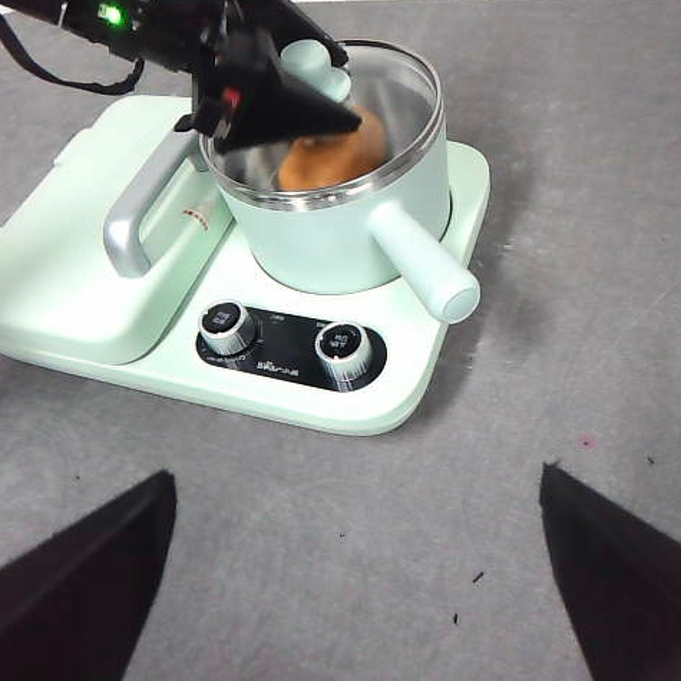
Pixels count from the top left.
[request] How far past the fingertips, in the pointing direction, is the small mint-green steamer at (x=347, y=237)? No need to be exact. Answer in a sentence.
[reply] The approach-axis offset between the TCP and the small mint-green steamer is 11 in.
